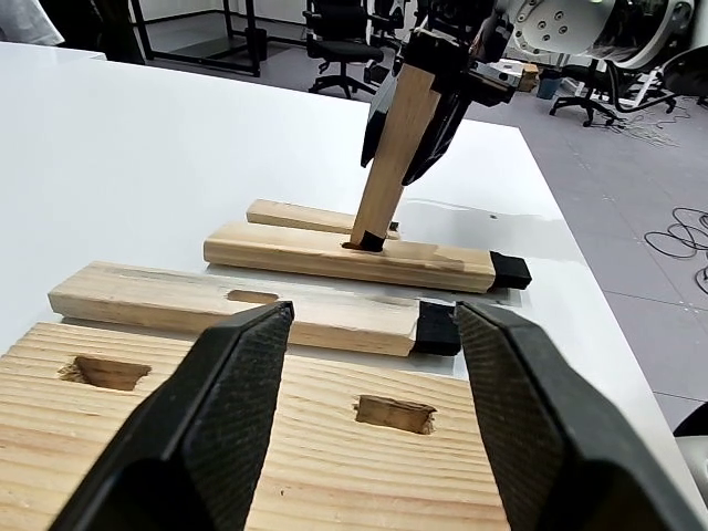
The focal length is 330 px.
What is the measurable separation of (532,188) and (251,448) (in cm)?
44.4

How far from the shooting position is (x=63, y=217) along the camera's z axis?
0.903 feet

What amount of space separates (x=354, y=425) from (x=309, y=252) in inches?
5.18

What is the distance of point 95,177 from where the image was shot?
32.2 cm

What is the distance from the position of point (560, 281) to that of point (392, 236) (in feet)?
0.489

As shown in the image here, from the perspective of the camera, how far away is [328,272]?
250 millimetres

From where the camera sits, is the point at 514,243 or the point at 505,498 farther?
the point at 514,243

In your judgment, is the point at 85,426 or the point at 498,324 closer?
the point at 498,324

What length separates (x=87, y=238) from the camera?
0.856 ft

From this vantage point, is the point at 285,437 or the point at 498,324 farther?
the point at 285,437

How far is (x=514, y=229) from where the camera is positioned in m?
0.340

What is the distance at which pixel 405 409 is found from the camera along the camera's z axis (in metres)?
0.163

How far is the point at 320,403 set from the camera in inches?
6.14

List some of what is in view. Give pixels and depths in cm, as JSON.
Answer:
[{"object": "short pale wooden crossbar", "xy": [382, 183], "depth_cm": 22.7}]

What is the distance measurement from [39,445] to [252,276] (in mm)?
145

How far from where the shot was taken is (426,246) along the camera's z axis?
0.877ft

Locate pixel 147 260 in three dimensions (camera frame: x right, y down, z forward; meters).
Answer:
(-0.162, -0.020, 0.251)

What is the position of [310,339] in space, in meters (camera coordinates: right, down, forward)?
(-0.033, 0.031, 0.201)
